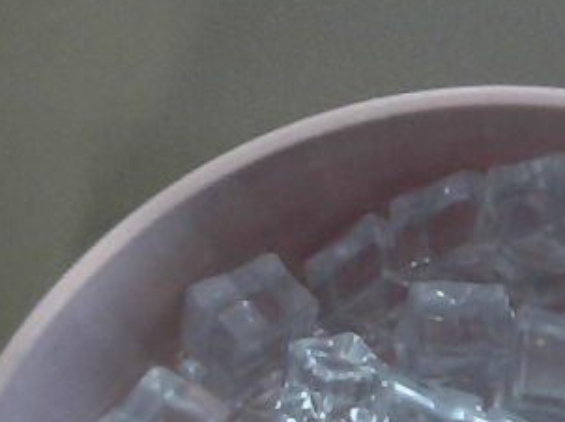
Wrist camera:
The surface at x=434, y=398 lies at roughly 19 cm from the camera.
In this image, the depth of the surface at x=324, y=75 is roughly 25 cm.
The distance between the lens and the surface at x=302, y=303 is 20 cm.
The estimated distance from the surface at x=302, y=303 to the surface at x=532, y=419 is 6 cm.
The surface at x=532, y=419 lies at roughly 19 cm from the camera.
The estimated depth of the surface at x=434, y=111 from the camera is 15 cm.
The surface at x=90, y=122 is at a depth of 25 cm.
